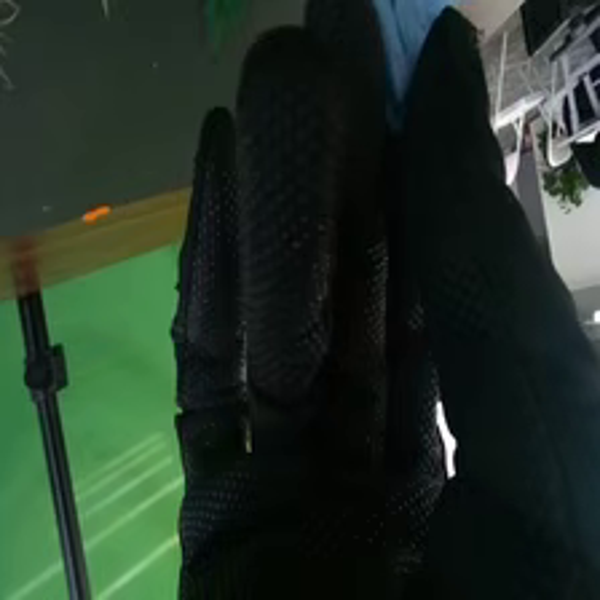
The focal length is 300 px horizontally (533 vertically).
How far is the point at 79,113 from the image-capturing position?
183mm

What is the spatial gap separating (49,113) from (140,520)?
3.705 ft

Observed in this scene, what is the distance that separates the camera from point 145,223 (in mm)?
329

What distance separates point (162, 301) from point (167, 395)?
0.676 feet

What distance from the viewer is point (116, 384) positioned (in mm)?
1077

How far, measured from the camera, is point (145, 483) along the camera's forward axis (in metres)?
1.101

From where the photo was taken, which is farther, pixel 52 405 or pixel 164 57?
pixel 52 405

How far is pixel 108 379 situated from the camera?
3.499 feet

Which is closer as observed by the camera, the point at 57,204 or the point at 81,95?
the point at 81,95

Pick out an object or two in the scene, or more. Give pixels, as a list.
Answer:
- green foliage (223, 14)

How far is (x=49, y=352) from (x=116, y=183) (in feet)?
0.661

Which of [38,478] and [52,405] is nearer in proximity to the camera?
[52,405]

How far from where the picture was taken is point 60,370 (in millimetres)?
363

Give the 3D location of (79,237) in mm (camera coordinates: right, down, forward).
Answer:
(-216, -33, 289)

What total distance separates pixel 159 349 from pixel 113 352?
15.1 centimetres

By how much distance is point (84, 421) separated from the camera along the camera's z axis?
102.0cm

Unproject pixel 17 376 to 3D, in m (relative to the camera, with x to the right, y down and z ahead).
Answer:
(-0.920, 0.142, 0.968)

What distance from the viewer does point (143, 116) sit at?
0.206 metres
